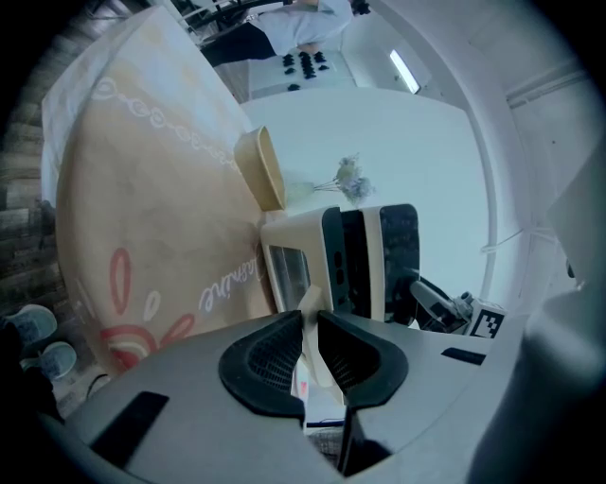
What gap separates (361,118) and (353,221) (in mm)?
669

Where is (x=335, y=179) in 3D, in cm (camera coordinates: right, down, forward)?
(9.9, -20.4, 45.7)

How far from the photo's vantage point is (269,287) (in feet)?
0.860

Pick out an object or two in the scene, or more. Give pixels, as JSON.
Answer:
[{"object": "cream door handle", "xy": [311, 295]}]

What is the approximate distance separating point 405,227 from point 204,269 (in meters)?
0.277

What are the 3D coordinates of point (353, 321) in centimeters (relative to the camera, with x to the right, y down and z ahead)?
(3.0, 5.3, 8.2)

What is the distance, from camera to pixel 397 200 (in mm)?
592

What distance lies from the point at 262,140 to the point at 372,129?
23.49 inches

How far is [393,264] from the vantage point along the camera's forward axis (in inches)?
8.44

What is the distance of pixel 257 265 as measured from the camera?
229mm

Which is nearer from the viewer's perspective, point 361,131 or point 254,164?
point 254,164

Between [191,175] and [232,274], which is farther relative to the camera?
[232,274]

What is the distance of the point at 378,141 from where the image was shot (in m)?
0.556

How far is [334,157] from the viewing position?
0.579 meters

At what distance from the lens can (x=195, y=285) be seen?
3.96 inches

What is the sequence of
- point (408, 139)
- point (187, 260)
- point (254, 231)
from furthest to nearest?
point (408, 139) → point (254, 231) → point (187, 260)

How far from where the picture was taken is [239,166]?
202 millimetres

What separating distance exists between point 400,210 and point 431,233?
0.633 metres
